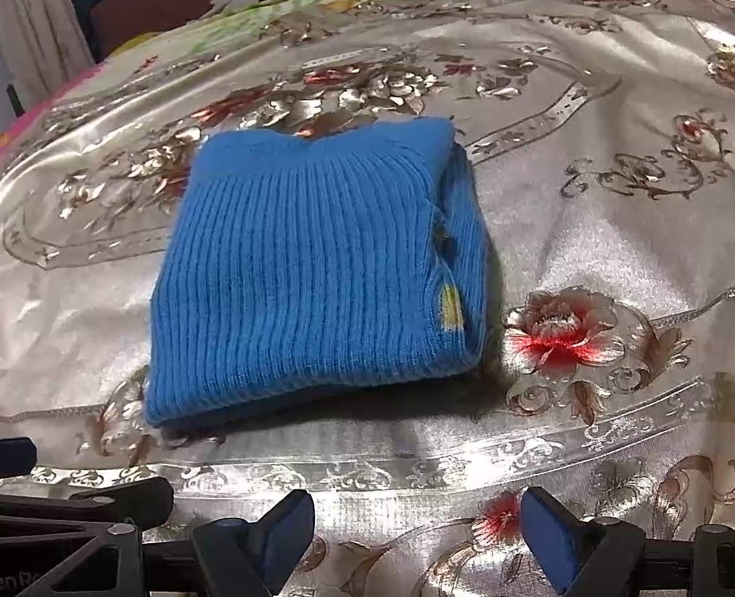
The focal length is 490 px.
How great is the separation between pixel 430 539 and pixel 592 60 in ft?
1.658

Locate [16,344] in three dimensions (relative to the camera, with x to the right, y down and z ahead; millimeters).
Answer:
(-291, 24, 336)

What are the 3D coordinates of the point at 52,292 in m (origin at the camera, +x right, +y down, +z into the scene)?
(-0.274, -0.017, 0.372)

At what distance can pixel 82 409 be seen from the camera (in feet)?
0.871

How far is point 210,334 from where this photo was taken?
236 millimetres

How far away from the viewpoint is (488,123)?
379mm

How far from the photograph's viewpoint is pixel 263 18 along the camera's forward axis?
1.005 m

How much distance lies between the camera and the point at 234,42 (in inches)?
33.25

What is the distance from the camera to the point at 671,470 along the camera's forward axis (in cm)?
14.7

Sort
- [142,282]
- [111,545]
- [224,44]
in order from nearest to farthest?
[111,545], [142,282], [224,44]

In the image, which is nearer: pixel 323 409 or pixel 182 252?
pixel 323 409

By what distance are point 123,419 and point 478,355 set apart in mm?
196

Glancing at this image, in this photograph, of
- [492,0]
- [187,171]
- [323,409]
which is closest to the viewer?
[323,409]

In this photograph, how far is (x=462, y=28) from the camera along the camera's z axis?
23.28 inches

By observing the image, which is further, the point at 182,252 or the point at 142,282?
the point at 142,282

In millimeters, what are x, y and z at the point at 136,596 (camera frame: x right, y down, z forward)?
(-36, 42, 59)

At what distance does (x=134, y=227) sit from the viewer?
400mm

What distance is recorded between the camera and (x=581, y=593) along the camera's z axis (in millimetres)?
59

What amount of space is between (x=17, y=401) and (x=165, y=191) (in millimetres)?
228

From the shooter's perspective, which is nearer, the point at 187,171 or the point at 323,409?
the point at 323,409

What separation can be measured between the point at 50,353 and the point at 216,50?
28.23 inches

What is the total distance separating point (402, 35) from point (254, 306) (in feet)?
1.746

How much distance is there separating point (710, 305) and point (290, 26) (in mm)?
817
